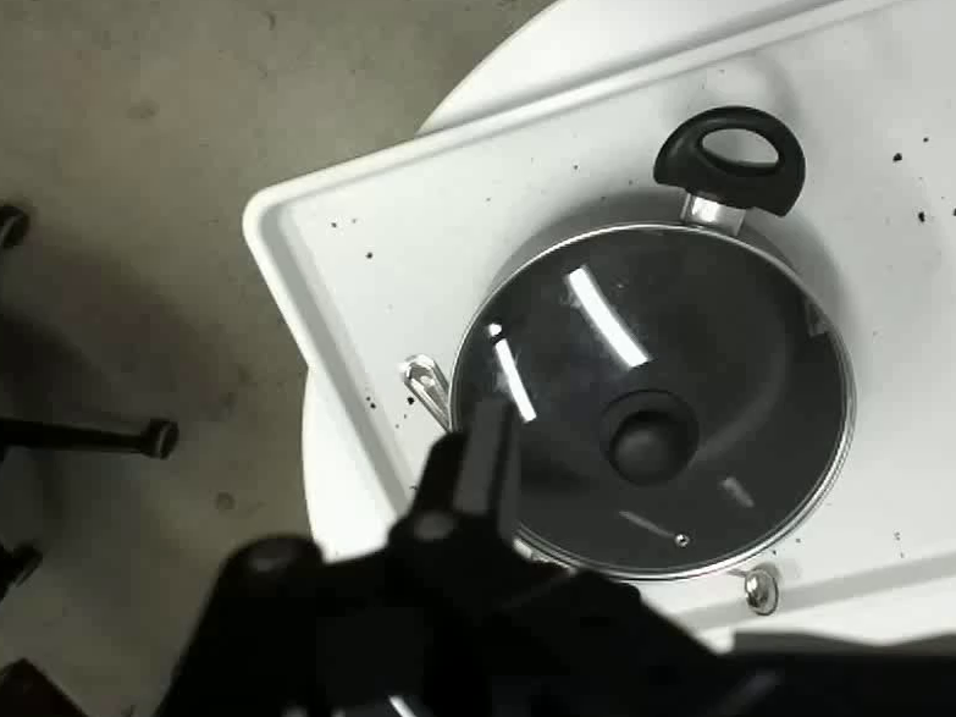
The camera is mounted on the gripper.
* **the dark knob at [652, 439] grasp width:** 4.3 centimeters
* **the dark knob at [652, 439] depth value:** 50.8 centimeters
